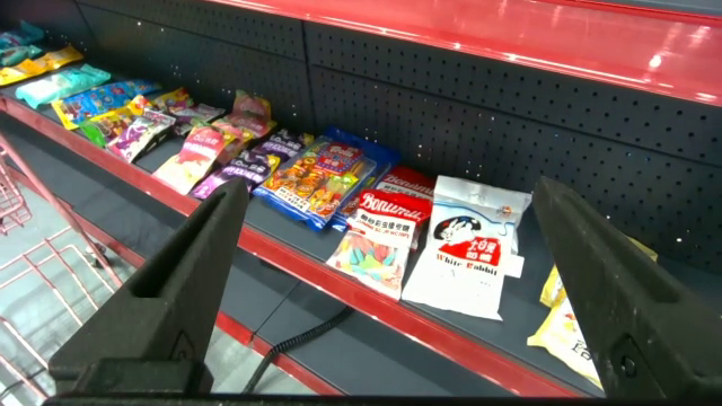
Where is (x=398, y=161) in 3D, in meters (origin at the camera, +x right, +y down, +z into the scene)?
(0.074, -0.092, 0.765)

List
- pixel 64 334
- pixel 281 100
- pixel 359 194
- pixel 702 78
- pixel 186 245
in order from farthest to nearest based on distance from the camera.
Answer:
pixel 64 334 > pixel 281 100 > pixel 359 194 > pixel 702 78 > pixel 186 245

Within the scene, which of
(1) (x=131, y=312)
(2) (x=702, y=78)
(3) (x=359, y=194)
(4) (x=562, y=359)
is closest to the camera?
(1) (x=131, y=312)

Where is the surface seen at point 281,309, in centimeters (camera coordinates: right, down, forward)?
(-21.7, 27.6, 99.0)

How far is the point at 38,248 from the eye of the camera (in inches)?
49.71

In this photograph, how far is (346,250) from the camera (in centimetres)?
59.2

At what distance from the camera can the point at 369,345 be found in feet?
3.01

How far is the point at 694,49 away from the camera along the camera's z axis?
0.20m

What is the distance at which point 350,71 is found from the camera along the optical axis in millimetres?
698

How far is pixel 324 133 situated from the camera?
2.609 feet

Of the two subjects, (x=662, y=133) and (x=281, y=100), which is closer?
(x=662, y=133)

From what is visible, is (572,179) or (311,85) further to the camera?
(311,85)

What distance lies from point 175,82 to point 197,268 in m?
1.10

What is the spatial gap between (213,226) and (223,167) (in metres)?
0.70

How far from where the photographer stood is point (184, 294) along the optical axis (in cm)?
8.3

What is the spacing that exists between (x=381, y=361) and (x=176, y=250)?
88.2 cm

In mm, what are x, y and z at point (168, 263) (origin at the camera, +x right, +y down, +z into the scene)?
(-46, 14, 88)

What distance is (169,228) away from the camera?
3.876ft

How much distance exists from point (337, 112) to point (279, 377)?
673 millimetres

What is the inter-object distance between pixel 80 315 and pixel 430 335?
111.9cm

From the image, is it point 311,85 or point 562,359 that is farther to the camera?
point 311,85

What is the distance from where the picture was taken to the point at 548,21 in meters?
0.22

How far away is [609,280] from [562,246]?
2.4 centimetres
